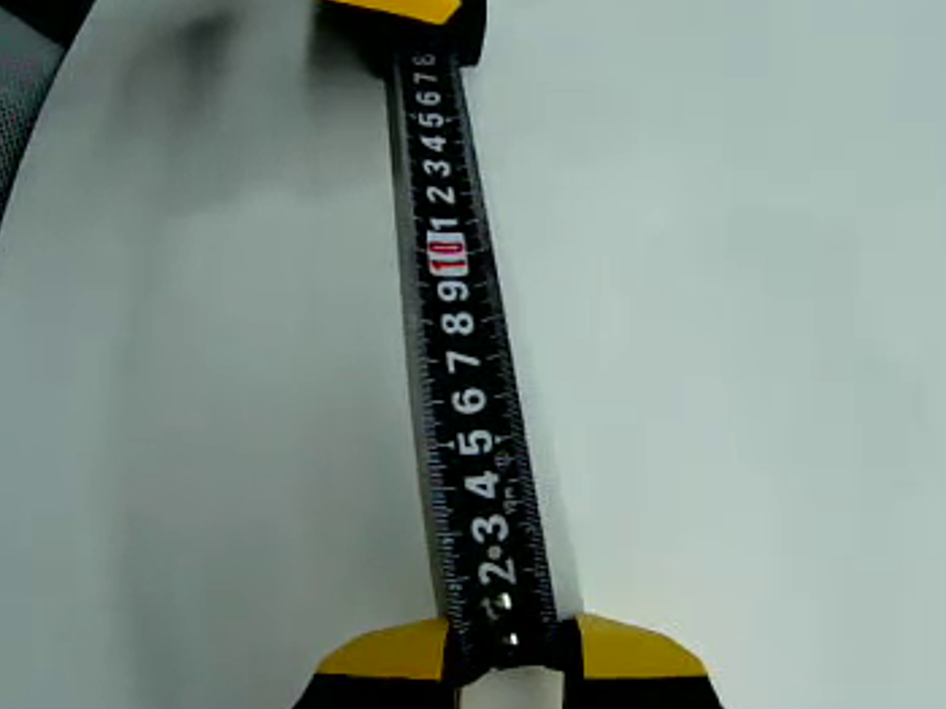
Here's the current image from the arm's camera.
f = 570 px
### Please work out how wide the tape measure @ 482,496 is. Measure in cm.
~2.2 centimeters

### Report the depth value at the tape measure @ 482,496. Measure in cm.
~11.4 centimeters

